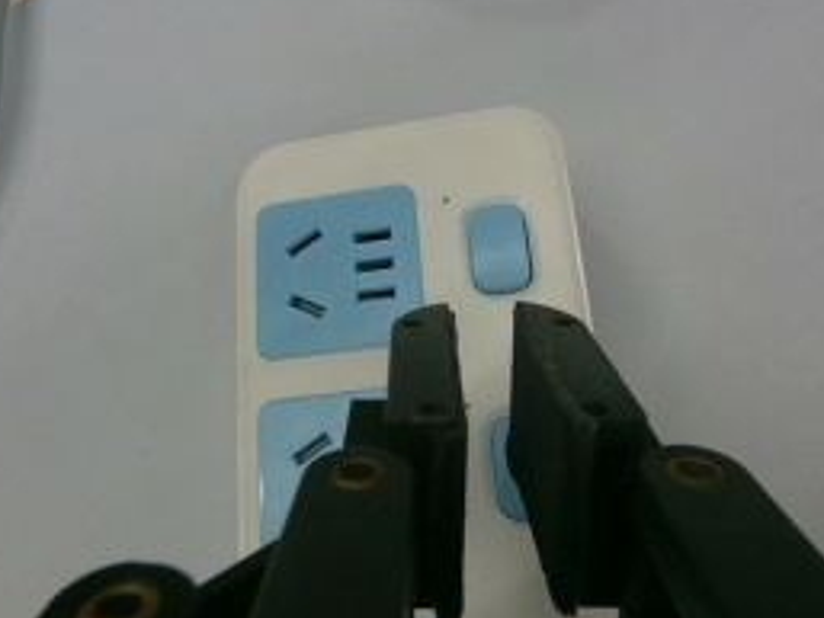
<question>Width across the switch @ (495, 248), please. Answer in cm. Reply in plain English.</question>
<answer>Probably around 1.2 centimetres.</answer>
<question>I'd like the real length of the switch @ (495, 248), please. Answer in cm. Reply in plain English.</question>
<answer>1.8 centimetres, roughly.</answer>
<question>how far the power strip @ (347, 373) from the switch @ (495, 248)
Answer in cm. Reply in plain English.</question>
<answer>Around 3.8 centimetres.</answer>
